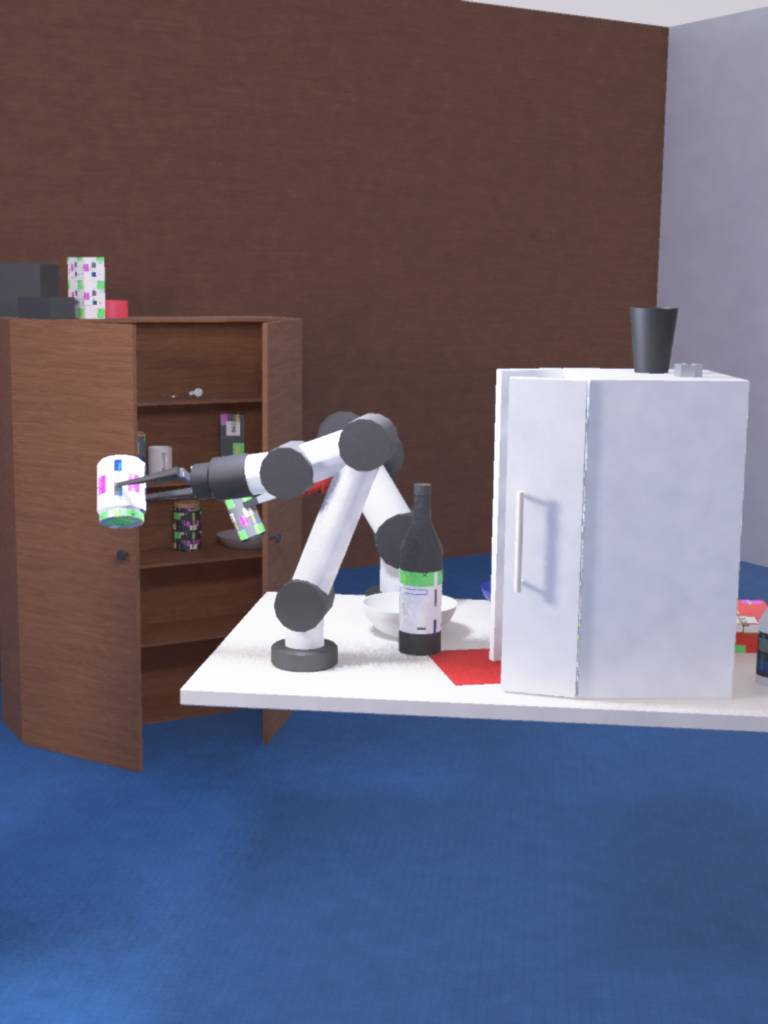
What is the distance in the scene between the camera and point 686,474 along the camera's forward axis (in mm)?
2213

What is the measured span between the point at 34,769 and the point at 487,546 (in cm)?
334.8

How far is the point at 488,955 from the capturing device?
2.761 meters

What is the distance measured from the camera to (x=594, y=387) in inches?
86.05

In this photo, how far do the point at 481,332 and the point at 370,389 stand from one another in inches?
25.07

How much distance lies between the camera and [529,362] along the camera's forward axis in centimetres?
670.4

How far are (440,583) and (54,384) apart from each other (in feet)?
5.257

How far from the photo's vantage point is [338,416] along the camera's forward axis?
277.4cm

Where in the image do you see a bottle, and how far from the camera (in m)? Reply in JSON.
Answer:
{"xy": [420, 581], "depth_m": 2.483}

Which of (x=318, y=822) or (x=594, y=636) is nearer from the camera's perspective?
(x=594, y=636)

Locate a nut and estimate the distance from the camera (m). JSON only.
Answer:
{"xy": [688, 370], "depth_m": 2.258}

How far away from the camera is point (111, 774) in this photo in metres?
3.725

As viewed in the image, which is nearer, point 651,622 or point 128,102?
point 651,622

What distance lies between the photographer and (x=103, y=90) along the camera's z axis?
5.490 m

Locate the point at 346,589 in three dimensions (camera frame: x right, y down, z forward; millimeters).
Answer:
(-157, 325, 5944)

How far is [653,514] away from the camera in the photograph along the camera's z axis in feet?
7.291

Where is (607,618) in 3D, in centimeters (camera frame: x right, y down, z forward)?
(35.5, 16.9, 224.8)

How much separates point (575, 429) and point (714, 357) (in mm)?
4739

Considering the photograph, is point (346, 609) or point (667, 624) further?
point (346, 609)
